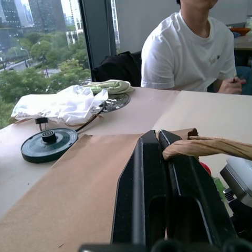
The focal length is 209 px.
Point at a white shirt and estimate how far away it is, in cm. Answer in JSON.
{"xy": [188, 52], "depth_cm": 82.2}
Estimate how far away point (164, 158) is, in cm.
6.9
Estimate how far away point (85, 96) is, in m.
0.54
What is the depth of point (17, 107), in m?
0.54
